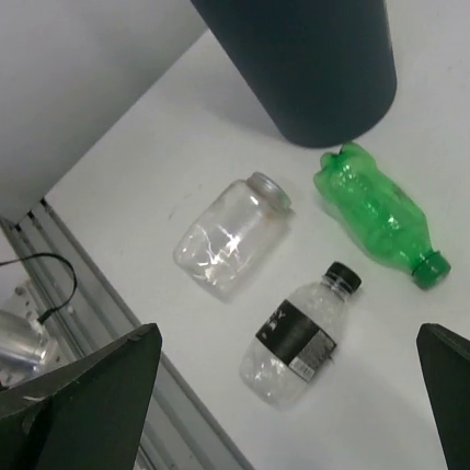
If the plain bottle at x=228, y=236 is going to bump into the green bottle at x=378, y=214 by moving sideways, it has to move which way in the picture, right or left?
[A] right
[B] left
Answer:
[A]
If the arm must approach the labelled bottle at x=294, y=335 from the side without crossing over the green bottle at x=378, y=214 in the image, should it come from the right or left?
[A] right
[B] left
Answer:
[B]
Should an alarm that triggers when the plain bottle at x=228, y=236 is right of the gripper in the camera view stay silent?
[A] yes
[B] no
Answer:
[A]
